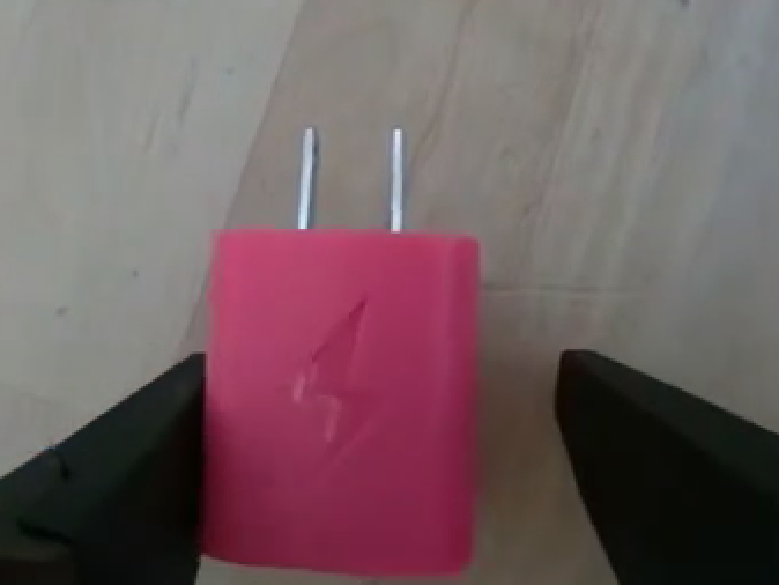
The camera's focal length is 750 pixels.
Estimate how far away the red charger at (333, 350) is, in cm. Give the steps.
Actual size ≈ 3.1 cm
Edges: (209, 347), (475, 355)
Size in the image = √((475 - 209)² + (355 - 347)²) = 266 px
Depth = focal length · actual size / size in the image = 750 · 3.1 / 266 = 8.7 cm
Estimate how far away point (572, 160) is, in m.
0.117
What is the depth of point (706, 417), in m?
0.080
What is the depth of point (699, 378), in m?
0.110
